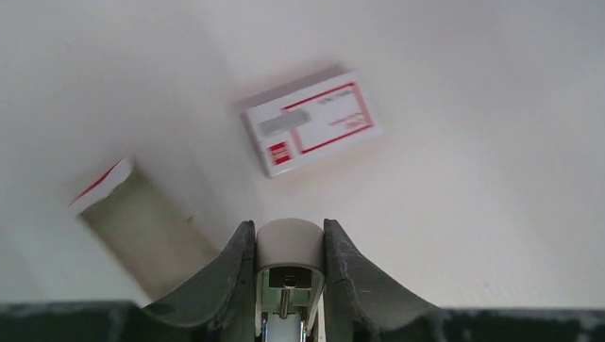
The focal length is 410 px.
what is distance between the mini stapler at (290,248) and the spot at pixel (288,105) 10.3 cm
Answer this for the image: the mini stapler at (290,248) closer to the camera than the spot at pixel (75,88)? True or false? true
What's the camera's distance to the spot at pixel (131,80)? 21.8 cm
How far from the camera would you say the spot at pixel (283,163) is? 21.0 cm
